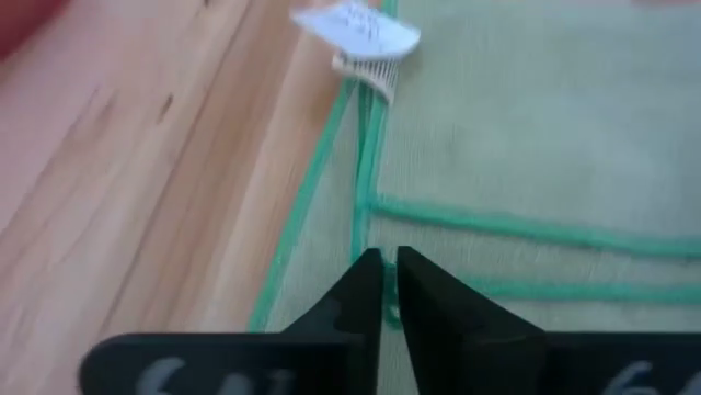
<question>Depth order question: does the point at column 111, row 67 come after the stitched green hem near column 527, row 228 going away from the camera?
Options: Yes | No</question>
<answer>Yes</answer>
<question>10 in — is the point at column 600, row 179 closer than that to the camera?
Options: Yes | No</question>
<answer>Yes</answer>
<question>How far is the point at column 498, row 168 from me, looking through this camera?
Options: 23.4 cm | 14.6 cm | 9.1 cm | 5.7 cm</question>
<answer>14.6 cm</answer>
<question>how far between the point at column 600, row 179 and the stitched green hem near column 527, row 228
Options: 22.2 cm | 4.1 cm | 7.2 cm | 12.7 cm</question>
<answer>4.1 cm</answer>
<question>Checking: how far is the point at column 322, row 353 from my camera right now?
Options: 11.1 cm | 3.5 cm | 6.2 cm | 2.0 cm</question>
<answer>3.5 cm</answer>
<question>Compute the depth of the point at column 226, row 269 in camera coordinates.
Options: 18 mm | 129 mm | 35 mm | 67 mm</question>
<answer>129 mm</answer>
